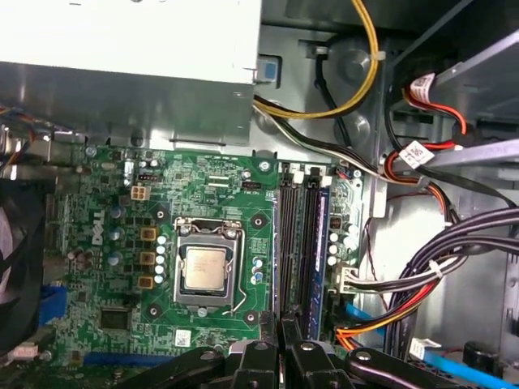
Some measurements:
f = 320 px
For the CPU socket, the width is 5 cm.
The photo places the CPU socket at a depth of 24 cm.
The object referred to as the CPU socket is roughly 7 cm long.
